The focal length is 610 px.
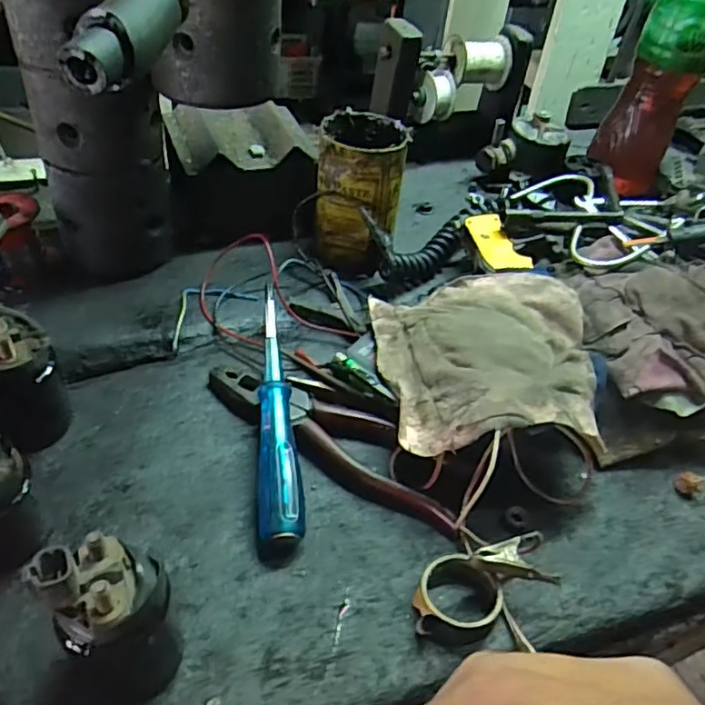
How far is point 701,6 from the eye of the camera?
0.60 m

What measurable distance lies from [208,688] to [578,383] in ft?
0.92

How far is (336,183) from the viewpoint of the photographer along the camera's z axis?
1.652 ft

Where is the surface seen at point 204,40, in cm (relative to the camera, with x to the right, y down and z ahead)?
(-9.3, -19.6, 38.7)

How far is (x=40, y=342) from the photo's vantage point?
36.5 centimetres

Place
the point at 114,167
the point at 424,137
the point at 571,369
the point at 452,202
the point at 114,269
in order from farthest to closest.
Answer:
the point at 424,137 → the point at 452,202 → the point at 114,269 → the point at 114,167 → the point at 571,369

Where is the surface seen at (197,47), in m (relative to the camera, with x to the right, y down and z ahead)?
(-0.098, -0.193, 0.389)

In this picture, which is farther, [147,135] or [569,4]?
[569,4]

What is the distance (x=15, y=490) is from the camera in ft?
1.03

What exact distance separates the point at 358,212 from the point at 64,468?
29.0cm

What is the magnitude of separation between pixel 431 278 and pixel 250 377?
20.2 centimetres

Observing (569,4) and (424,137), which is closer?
(424,137)

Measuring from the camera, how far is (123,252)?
0.51 metres

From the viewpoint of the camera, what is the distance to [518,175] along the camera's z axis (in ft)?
2.30

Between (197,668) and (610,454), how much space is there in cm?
29.3

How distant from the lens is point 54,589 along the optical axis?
0.803ft

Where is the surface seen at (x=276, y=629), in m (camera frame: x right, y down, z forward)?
(-0.040, 0.147, 0.327)

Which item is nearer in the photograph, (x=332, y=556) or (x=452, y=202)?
(x=332, y=556)

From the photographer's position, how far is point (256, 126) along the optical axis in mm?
574

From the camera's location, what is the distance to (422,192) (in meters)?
0.69

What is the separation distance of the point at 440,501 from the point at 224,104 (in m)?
0.30

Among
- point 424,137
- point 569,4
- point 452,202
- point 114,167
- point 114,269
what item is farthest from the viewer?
point 569,4

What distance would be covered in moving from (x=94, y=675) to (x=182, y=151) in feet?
1.34
